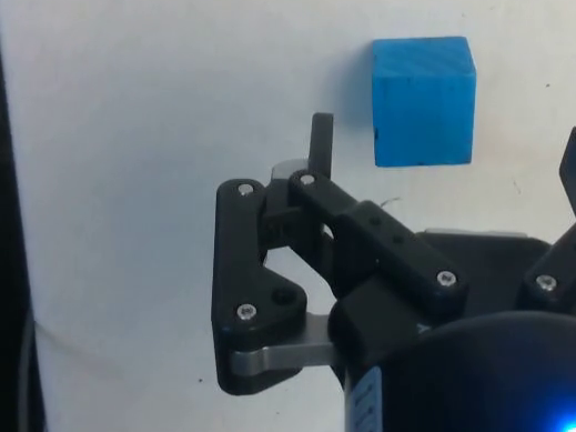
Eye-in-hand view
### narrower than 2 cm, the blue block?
no

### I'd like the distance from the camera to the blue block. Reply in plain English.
It's 32.3 cm away.

